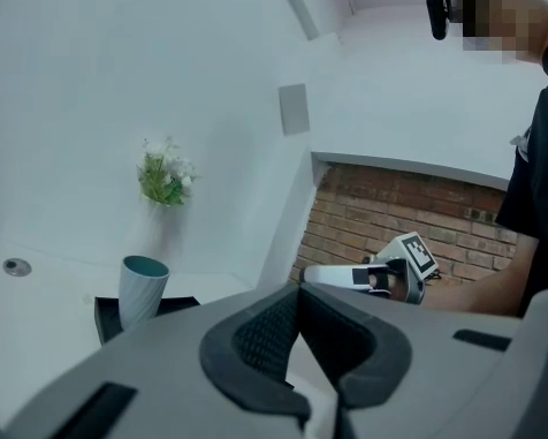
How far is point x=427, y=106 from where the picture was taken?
0.463 meters.

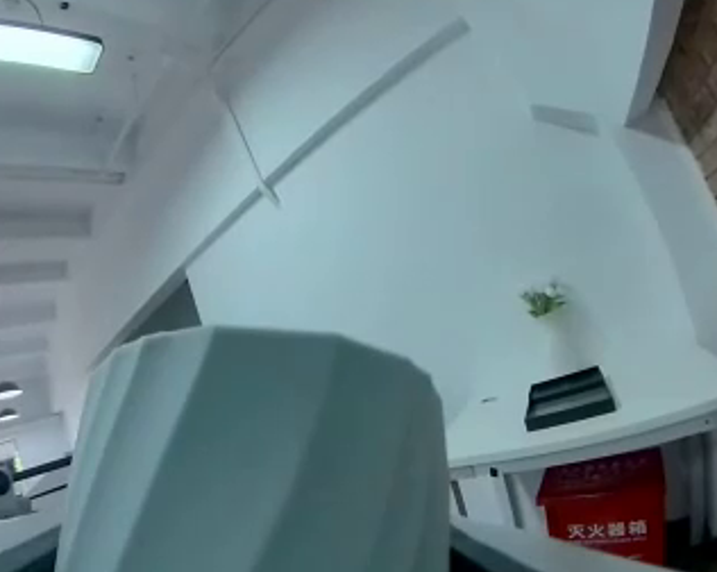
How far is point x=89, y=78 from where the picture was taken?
1.776 meters.

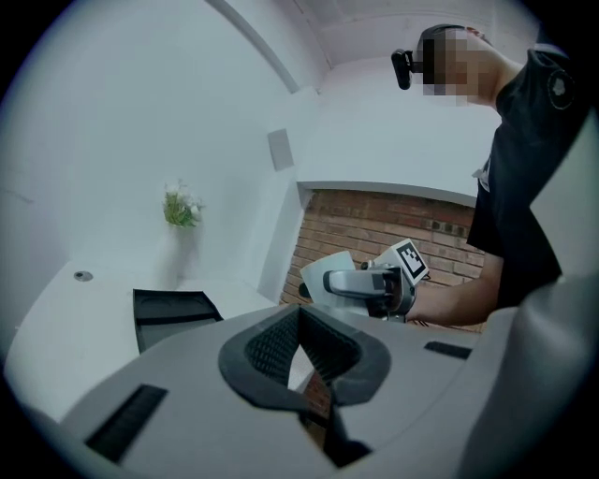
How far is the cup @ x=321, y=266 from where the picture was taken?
0.181 meters.

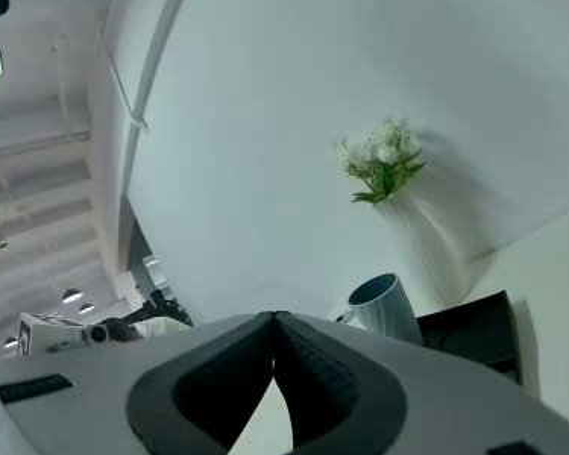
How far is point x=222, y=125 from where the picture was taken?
0.756 meters.

